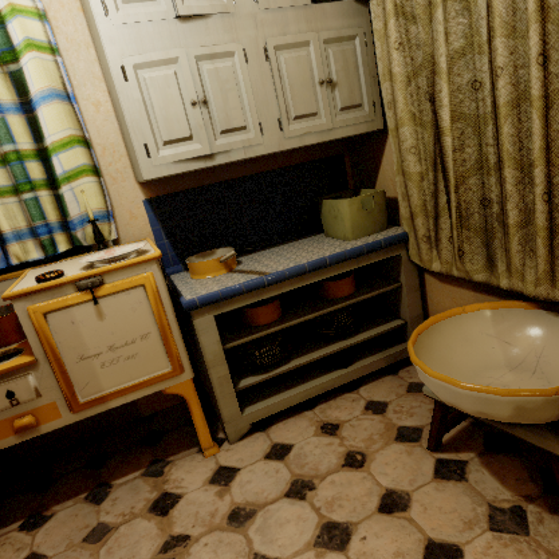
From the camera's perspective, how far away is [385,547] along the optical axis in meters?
1.46

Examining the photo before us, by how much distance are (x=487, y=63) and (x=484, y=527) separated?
5.54 ft

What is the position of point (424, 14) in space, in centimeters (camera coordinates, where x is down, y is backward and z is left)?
(-104, -171, -57)

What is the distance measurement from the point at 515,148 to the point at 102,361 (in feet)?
6.11

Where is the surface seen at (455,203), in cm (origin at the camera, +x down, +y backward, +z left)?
(-32, -182, -75)

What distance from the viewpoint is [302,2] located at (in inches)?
80.6

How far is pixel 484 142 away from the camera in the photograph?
1.71 meters

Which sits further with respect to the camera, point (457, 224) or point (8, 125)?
point (8, 125)

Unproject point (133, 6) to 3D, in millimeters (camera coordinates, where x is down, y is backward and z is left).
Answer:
(-1123, -1821, 599)

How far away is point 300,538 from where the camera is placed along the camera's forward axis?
157cm

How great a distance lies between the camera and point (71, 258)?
7.49ft

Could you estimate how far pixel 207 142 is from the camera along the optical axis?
1986mm

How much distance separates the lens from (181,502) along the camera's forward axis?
6.18ft

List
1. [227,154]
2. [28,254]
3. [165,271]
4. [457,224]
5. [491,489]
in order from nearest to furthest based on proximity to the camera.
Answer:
[491,489], [457,224], [227,154], [28,254], [165,271]

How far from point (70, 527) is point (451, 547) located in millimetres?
1590

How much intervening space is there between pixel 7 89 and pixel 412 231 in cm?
209

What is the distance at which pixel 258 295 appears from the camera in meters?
2.09

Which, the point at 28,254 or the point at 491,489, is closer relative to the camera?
the point at 491,489

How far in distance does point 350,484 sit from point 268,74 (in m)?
1.88

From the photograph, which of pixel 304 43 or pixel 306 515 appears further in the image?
pixel 304 43

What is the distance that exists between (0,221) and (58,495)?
137 cm

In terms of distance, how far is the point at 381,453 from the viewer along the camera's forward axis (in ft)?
6.21

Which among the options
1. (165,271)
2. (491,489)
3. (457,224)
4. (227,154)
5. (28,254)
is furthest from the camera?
(165,271)
